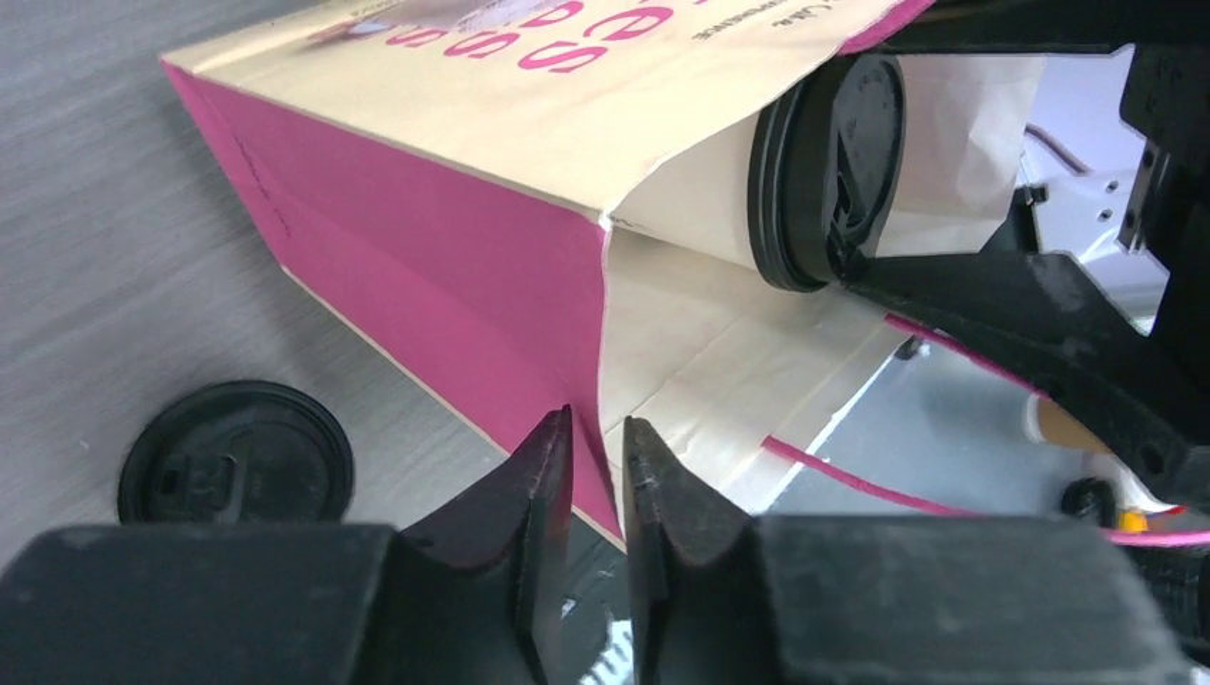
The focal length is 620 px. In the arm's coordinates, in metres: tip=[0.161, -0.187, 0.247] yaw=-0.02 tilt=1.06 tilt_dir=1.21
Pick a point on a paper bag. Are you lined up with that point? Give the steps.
Paper bag: pixel (438, 156)
Where the gripper would land, going straight down: (390, 411)
Gap right in the image ≈ -0.043 m (as if seen from straight overhead; perspective puts the point's pixel right of the landing spot)
Gap up in the image ≈ 0.053 m
Image right, in the arm's axes = (cos(yaw), sin(yaw)) = (cos(-0.02), sin(-0.02)) = (1.000, -0.020)
Image up, in the arm's axes = (-sin(yaw), cos(yaw)) = (0.020, 1.000)
Move = gap right × image right + gap up × image up = -0.043 × (1.000, -0.020) + 0.053 × (0.020, 1.000) = (-0.042, 0.054) m
New position = tip + move = (0.161, -0.187) + (-0.042, 0.054) = (0.119, -0.133) m
Length of the move = √((-0.042)² + 0.054²) = 0.068 m
Lined up (within 0.02 m)? 0.068 ≥ 0.02, so no
